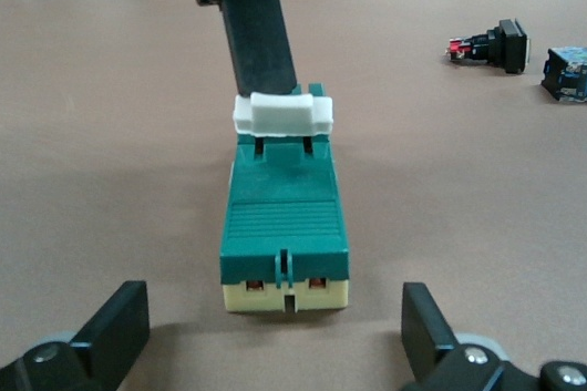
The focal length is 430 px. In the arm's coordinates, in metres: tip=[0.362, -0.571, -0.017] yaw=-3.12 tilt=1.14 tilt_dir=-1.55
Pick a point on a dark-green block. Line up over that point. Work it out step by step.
Dark-green block: pixel (281, 217)
Going straight down, the gripper lands at: (275, 307)
Error right in the picture ≈ 0.003 m
Error up in the picture ≈ 0.010 m
Picture right, in the arm's axes = (cos(yaw), sin(yaw)) = (cos(-3.12), sin(-3.12)) = (-1.000, -0.022)
Picture up, in the arm's axes = (-sin(yaw), cos(yaw)) = (0.022, -1.000)
Move = error right × picture right + error up × picture up = 0.003 × (-1.000, -0.022) + 0.010 × (0.022, -1.000) = (-0.003, -0.010) m
Target = tip + move = (0.362, -0.571) + (-0.003, -0.010) = (0.359, -0.581) m
Distance to move = √((-0.003)² + (-0.010)²) = 0.010 m
Lined up to begin with (within 0.02 m)? 0.010 < 0.02, so yes
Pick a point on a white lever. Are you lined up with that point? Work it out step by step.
White lever: pixel (281, 112)
Going straight down, the gripper lands at: (275, 307)
Error right in the picture ≈ 0.002 m
Error up in the picture ≈ 0.055 m
Picture right, in the arm's axes = (cos(yaw), sin(yaw)) = (cos(-3.12), sin(-3.12)) = (-1.000, -0.022)
Picture up, in the arm's axes = (-sin(yaw), cos(yaw)) = (0.022, -1.000)
Move = error right × picture right + error up × picture up = 0.002 × (-1.000, -0.022) + 0.055 × (0.022, -1.000) = (-0.001, -0.055) m
Target = tip + move = (0.362, -0.571) + (-0.001, -0.055) = (0.361, -0.626) m
Distance to move = √((-0.001)² + (-0.055)²) = 0.055 m
Lined up (within 0.02 m)? 0.055 ≥ 0.02, so no
